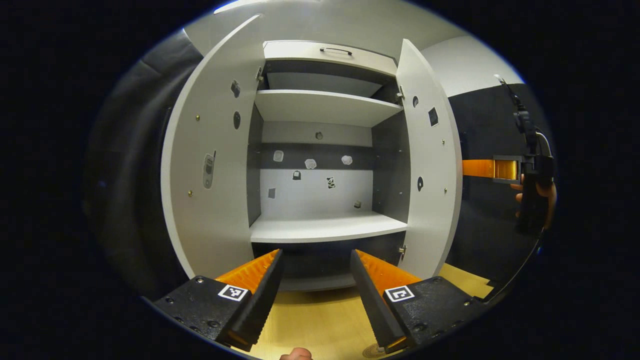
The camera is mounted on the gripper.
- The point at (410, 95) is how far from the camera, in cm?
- 37.3 centimeters
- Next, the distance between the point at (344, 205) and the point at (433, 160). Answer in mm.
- 439 millimeters
